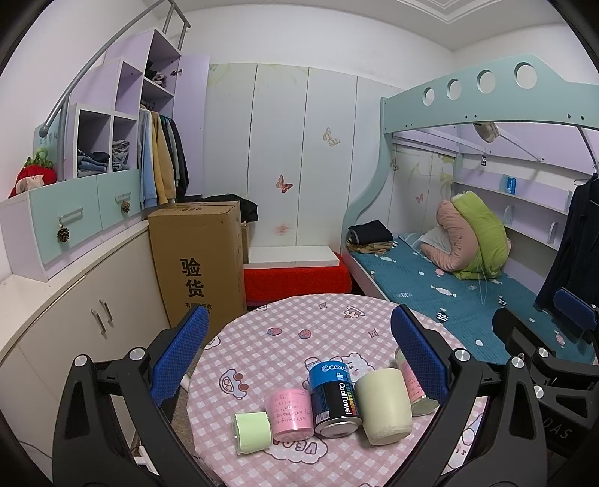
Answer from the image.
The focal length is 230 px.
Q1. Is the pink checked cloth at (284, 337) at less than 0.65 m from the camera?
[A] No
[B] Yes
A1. [B]

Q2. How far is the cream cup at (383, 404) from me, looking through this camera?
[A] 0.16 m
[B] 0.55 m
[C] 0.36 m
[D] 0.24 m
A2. [D]

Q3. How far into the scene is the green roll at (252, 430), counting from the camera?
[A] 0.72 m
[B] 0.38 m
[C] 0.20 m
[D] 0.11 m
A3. [C]

